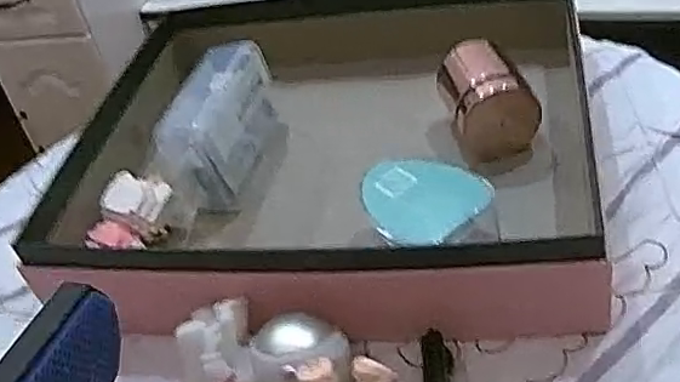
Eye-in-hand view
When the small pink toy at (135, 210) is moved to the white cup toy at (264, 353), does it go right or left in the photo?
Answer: Right
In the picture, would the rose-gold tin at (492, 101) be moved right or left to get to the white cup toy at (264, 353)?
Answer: Left
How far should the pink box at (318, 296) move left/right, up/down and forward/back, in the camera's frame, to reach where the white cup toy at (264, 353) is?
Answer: Left 1.9cm, then down 1.8cm, then back 2.6cm
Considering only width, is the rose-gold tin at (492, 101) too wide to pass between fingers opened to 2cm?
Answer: Yes
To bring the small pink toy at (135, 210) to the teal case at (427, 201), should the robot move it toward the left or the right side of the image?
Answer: Right
